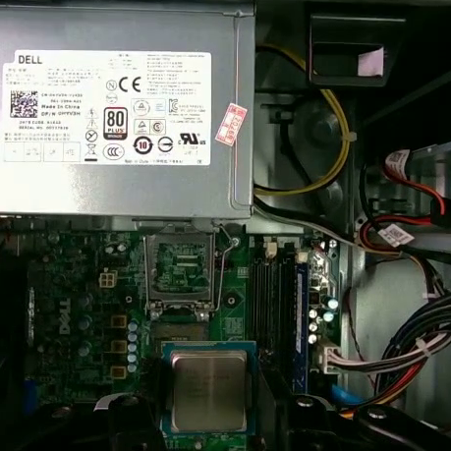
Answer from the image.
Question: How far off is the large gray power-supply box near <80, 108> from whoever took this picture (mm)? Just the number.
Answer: 144

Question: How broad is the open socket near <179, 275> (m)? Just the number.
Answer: 0.048

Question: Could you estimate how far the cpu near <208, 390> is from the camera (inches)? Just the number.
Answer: 5.9

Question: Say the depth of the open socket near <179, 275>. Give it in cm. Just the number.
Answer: 28.5

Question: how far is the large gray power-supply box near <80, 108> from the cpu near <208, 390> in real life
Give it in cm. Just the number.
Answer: 11.8

